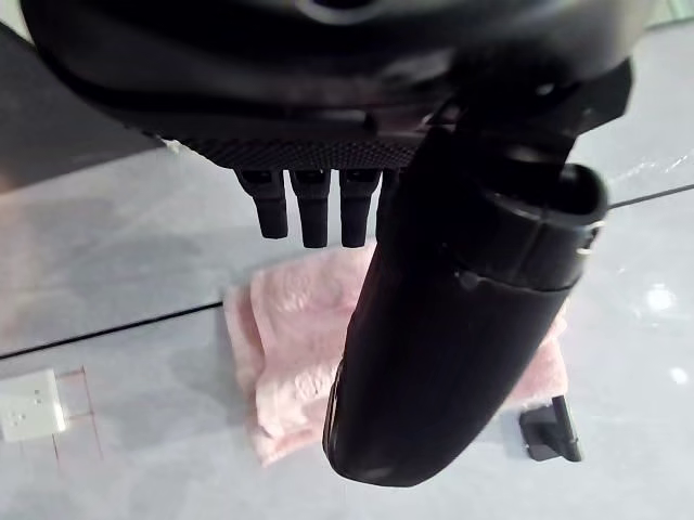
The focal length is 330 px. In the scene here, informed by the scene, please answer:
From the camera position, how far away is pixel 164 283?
0.433m

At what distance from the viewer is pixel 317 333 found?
36.2 cm

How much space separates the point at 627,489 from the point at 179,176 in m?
0.680

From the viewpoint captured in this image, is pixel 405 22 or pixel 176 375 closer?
pixel 405 22

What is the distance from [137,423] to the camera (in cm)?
42.1

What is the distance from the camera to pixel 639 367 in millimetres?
391

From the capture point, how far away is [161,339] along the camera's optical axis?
16.82 inches

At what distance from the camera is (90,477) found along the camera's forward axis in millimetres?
419

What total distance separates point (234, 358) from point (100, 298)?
202mm

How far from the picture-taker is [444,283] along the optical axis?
1.84 inches

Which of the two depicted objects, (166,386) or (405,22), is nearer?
(405,22)

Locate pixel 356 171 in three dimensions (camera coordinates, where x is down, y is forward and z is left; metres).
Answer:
(-0.035, 0.115, 0.002)

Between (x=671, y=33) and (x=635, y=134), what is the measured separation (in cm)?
16.5

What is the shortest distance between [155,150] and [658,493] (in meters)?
0.763

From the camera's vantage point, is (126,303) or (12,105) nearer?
(12,105)

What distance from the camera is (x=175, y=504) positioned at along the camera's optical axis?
1.345 feet

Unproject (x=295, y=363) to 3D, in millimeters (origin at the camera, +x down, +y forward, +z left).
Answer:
(99, 357, 73)

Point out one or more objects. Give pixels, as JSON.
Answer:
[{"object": "towel", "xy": [288, 359]}, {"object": "white socket", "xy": [30, 402]}]
